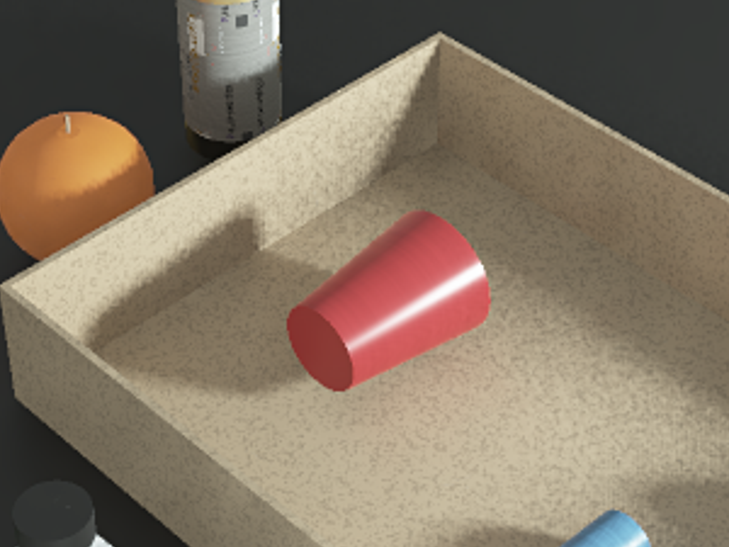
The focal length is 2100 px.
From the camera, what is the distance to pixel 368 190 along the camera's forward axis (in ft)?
3.821

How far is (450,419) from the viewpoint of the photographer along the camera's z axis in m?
1.032

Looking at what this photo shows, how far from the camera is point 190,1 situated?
3.688 feet

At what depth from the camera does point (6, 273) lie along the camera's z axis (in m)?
1.117

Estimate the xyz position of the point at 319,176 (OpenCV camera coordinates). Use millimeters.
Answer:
(-24, -52, 1132)

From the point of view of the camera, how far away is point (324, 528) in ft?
3.209

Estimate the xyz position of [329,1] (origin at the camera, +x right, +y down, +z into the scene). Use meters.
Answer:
(-0.022, -0.169, 1.310)

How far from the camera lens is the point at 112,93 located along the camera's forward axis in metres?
1.238

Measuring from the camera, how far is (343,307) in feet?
3.302

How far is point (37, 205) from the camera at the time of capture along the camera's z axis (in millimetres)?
1071

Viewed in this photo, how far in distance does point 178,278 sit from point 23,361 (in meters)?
0.107

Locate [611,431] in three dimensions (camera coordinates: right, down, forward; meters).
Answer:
(0.118, 0.076, 1.026)

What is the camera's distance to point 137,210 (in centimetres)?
103.9
